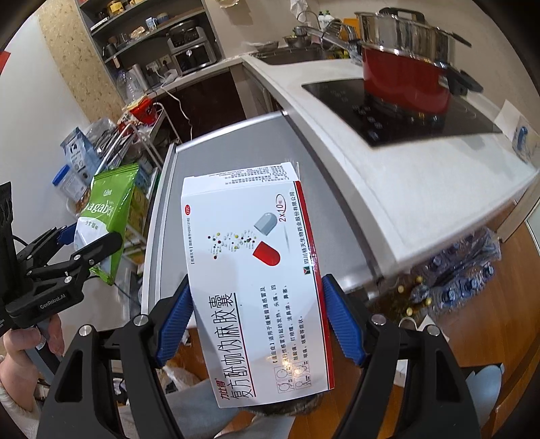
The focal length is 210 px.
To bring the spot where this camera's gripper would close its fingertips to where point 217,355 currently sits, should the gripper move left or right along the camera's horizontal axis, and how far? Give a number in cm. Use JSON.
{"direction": "left", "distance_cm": 2.4}

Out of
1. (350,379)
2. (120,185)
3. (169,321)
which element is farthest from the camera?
(350,379)

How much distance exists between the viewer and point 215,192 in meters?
0.113

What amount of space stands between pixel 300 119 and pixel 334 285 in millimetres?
323

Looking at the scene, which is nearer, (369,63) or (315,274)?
(315,274)

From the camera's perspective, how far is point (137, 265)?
34.99 inches

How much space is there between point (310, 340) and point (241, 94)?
1.570m

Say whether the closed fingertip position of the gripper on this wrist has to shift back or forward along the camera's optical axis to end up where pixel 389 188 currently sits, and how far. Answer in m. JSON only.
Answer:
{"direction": "forward", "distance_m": 0.067}

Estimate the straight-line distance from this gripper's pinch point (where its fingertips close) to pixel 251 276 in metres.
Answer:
0.028

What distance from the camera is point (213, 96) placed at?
1251mm

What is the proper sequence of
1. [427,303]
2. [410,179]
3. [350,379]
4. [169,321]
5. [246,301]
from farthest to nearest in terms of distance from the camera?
[350,379]
[427,303]
[410,179]
[246,301]
[169,321]

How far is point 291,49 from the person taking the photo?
0.891 m

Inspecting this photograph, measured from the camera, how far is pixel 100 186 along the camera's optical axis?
0.594ft

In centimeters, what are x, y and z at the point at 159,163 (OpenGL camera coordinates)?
(-56.2, 36.0, -103.3)

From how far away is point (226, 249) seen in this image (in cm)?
10.6

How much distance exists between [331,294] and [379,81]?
381 millimetres

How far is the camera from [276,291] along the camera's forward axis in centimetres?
10.3

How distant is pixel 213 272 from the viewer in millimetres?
103

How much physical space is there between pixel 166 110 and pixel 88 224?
1418 millimetres

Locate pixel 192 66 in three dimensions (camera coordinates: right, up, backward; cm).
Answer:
(-43.6, 103.9, -98.6)

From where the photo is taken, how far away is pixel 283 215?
0.370 ft

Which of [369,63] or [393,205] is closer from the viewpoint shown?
[393,205]

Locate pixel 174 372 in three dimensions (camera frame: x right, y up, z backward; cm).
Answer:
(-35.3, -59.9, -64.8)

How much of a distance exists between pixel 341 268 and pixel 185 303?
245mm

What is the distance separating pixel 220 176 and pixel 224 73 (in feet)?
4.733

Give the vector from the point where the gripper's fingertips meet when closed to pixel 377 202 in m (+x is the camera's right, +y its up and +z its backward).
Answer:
(0.120, 0.063, -0.061)
